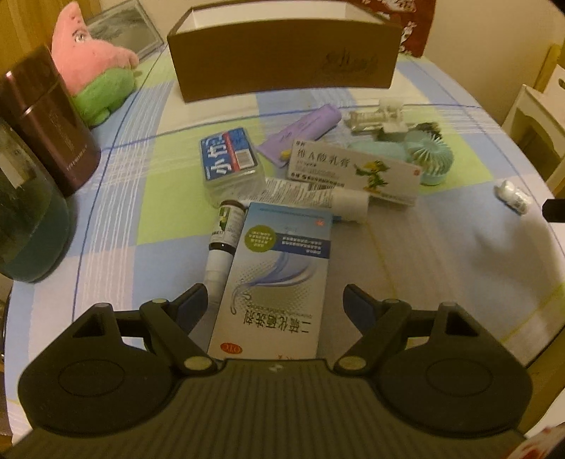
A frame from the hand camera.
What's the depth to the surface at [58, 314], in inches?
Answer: 7 inches
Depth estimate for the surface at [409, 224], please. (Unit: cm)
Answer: 23 centimetres
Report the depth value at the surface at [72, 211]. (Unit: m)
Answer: 0.26 metres
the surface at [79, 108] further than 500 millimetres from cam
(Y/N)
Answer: N
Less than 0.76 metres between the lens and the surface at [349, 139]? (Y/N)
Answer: Y
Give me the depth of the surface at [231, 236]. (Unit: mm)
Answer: 207 millimetres
